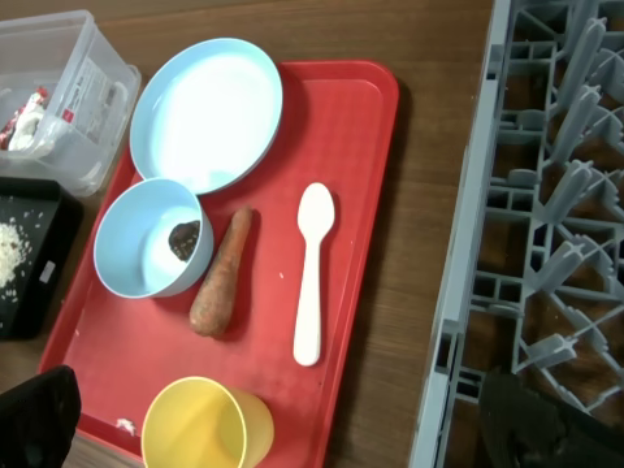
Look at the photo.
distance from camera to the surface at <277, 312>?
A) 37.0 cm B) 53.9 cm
A
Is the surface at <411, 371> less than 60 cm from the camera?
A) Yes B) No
A
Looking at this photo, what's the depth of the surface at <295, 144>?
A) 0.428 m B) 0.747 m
A
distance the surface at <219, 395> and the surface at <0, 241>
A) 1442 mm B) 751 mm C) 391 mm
C
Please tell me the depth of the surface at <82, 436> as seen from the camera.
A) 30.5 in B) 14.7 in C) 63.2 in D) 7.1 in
B
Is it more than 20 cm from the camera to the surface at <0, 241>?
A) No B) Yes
B
